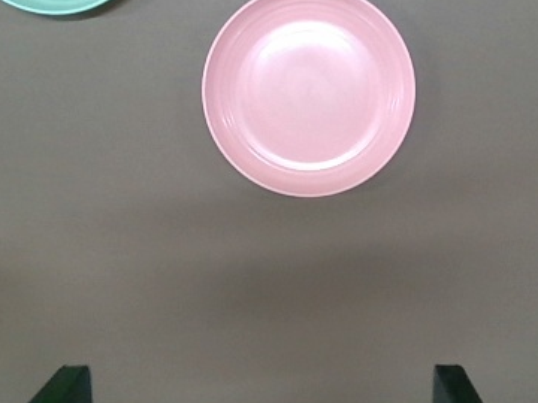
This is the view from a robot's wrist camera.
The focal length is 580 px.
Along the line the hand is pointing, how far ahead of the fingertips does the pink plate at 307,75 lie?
15.9 in

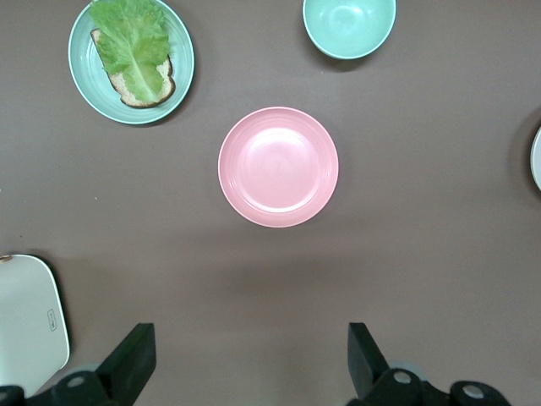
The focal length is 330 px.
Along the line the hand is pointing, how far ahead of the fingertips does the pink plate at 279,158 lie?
15.9 in

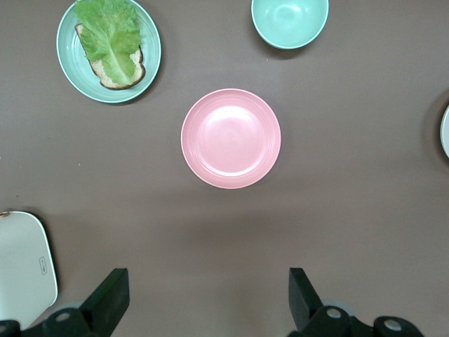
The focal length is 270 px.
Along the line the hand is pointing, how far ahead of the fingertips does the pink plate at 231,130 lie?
15.9 in

